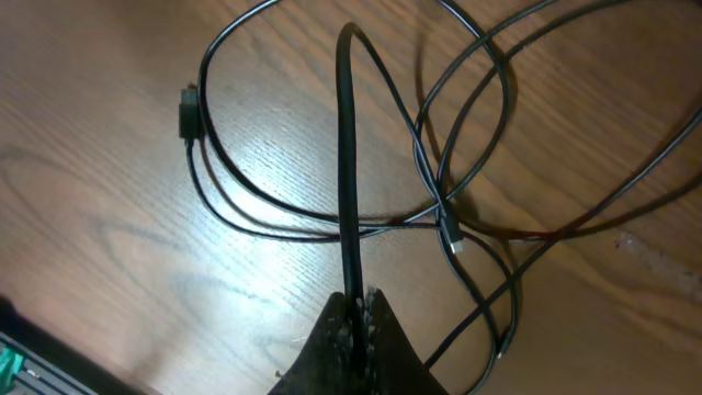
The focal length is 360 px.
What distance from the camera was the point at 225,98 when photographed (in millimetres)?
282

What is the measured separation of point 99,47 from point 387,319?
0.333 metres

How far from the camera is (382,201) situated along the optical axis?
28.7 centimetres

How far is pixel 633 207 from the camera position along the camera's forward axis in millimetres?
257

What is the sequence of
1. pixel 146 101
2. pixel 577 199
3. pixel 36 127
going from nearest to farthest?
1. pixel 577 199
2. pixel 146 101
3. pixel 36 127

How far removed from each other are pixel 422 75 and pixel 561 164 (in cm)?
11.9

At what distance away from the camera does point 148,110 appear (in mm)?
296

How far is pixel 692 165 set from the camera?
0.243 m

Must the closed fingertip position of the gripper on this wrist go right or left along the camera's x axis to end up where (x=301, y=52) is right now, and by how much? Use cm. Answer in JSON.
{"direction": "left", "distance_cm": 3.4}

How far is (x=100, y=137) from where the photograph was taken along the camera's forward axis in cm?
31.1

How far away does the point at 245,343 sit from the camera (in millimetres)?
353

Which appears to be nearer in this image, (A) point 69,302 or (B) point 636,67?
(B) point 636,67

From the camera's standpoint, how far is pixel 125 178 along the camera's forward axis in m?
0.319

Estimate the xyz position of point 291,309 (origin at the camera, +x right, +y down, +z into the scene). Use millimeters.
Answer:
(-53, 106, 332)

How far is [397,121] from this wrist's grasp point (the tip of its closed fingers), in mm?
198

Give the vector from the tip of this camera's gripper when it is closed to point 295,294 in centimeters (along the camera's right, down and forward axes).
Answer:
(-4.8, 5.6, 23.1)

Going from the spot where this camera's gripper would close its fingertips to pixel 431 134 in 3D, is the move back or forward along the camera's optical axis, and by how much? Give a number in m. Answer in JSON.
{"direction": "forward", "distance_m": 0.171}

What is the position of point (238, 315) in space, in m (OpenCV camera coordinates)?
(-0.106, 0.116, 0.344)

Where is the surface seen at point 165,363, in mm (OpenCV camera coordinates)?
(-196, 180, 378)

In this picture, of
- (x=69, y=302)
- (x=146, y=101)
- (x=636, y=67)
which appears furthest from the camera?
(x=69, y=302)

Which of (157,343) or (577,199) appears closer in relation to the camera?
(577,199)

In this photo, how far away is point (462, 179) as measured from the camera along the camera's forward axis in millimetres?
271

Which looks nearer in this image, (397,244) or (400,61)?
(400,61)

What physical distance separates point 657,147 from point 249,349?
1.249 ft

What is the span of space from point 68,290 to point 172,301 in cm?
12.0

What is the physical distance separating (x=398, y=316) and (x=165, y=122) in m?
0.261

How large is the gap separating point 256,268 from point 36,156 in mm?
230
